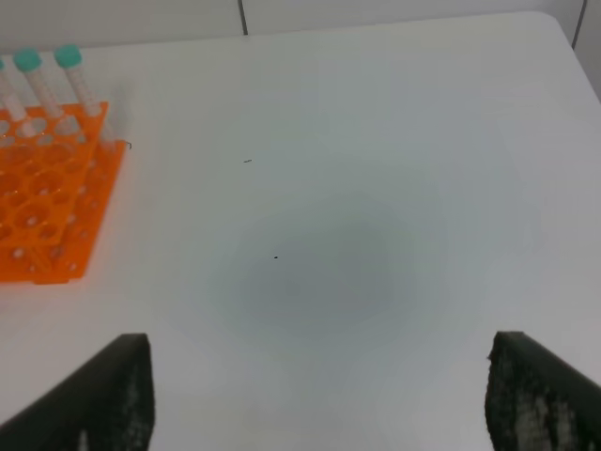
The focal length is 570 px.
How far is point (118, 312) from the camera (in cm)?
45.1
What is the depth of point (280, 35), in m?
0.697
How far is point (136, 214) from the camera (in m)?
0.519
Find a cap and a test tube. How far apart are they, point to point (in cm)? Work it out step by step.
Cap: pixel (68, 55), depth ≈ 48.6 cm
Test tube: pixel (9, 98), depth ≈ 48.7 cm
Difference in the image plane ≈ 6.1 cm
Depth difference = 48.7 - 48.6 = 0.1 cm
Total distance = √(difference in the image plane² + depth difference²) = √(6.1² + 0.1²) = 6.1 cm
